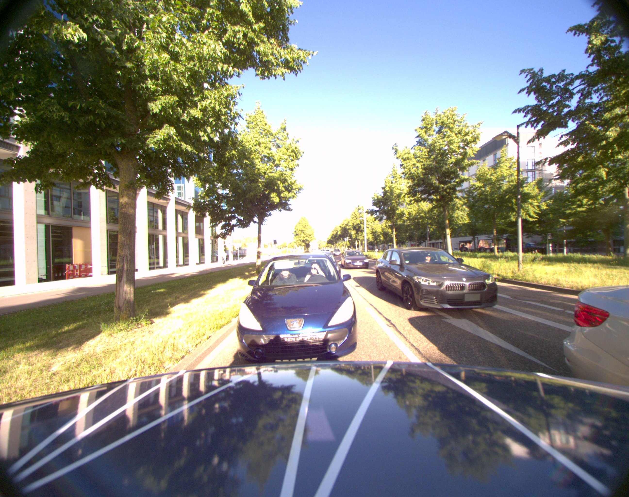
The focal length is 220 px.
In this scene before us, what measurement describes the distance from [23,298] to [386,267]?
13.8m

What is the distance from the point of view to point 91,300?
8205 millimetres

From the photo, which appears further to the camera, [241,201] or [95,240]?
[95,240]

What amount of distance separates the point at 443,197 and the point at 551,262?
10301mm

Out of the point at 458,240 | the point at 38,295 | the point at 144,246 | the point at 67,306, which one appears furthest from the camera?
the point at 458,240

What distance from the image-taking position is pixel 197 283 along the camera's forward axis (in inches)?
451

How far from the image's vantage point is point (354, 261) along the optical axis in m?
16.0

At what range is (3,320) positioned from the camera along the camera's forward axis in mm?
5963

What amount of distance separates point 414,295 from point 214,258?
35.6 m

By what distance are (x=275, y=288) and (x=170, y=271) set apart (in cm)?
1900

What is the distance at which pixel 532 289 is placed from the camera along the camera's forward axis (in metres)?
7.52

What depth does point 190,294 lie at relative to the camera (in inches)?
342

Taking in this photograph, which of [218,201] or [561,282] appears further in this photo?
[218,201]

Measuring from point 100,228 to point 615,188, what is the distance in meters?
36.4

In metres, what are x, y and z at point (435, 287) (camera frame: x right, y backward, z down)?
(2.48, -4.57, 0.75)

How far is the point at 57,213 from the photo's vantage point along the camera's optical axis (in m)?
14.4

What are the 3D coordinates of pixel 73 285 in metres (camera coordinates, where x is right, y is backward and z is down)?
(-12.73, -11.59, 1.80)

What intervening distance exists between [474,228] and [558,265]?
3348cm

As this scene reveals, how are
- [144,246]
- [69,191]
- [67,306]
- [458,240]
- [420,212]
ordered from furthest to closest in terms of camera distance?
[458,240]
[420,212]
[144,246]
[67,306]
[69,191]

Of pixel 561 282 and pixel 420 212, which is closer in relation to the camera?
pixel 561 282

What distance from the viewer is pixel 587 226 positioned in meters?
25.3

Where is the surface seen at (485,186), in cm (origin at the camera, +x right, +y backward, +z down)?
(1883, -2443, -718)

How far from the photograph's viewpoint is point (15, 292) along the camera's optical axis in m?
9.47
